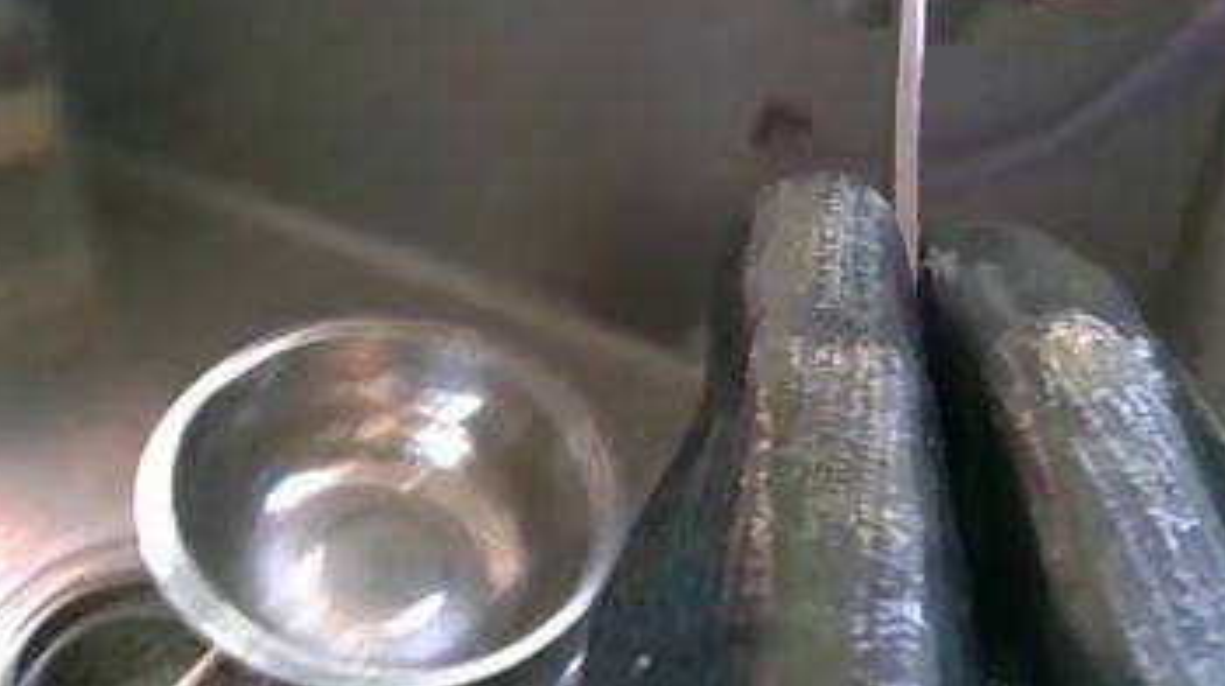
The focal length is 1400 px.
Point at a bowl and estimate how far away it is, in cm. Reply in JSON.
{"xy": [376, 509], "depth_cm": 47.6}
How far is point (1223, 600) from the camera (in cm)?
5.9
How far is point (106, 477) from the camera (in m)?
0.499
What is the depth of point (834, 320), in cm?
7.2
